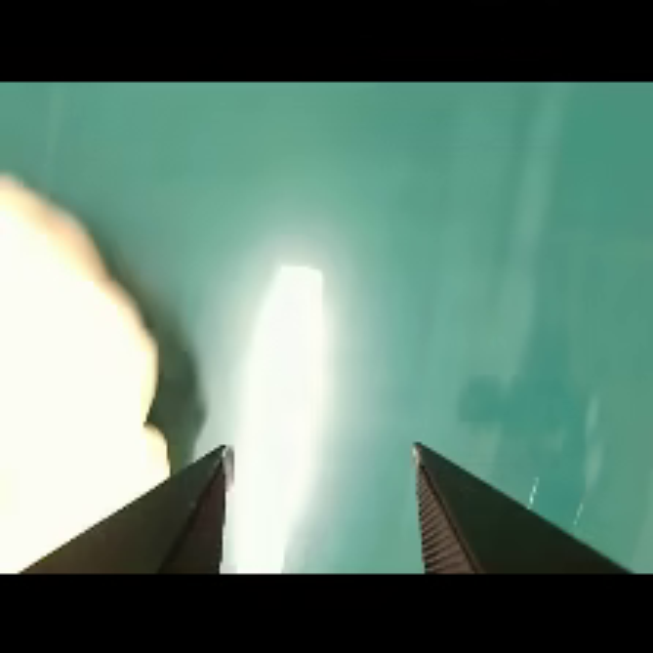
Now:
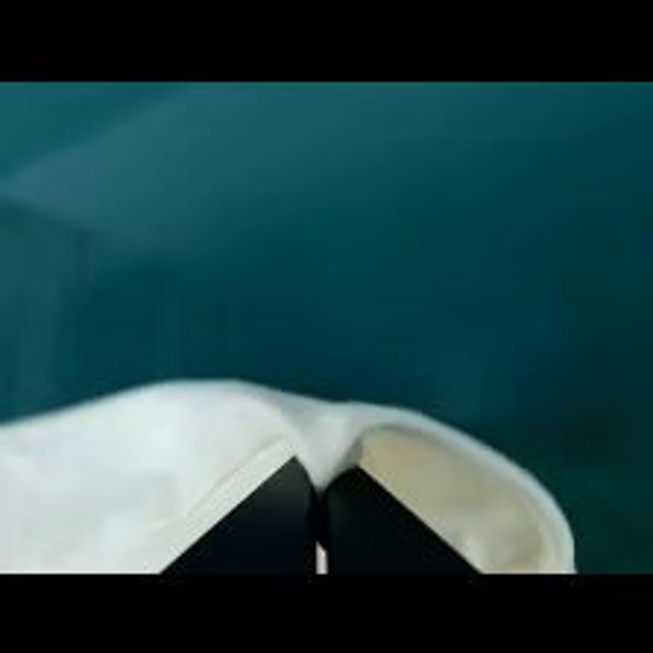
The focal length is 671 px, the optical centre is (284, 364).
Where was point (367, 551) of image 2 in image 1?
on the gripper
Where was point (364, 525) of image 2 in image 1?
on the gripper
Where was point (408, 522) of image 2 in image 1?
on the gripper
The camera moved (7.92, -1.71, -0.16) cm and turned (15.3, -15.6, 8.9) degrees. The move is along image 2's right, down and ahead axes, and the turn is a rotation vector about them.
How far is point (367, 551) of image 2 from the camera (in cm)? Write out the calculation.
Match in image 1: it moves with the camera, so can't triangulate
Estimated depth ≈ 10.9 cm
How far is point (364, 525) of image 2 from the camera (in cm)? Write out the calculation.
Match in image 1: it moves with the camera, so can't triangulate
Estimated depth ≈ 11.9 cm
